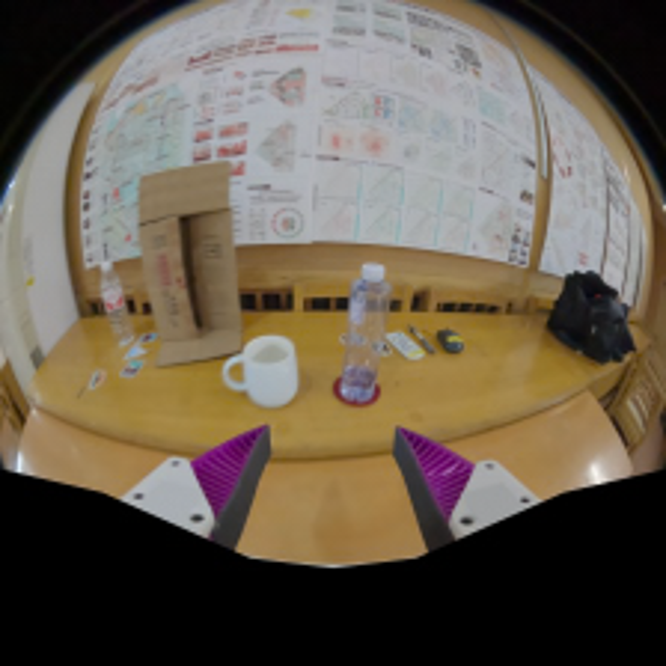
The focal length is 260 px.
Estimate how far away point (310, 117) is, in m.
0.498
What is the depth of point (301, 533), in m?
0.277
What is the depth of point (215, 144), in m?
0.498
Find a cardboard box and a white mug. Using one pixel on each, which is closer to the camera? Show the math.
Cardboard box: at (185, 233), depth: about 47.9 cm
White mug: at (272, 370), depth: about 37.8 cm
Comparison: 37.8 < 47.9
Closer: white mug
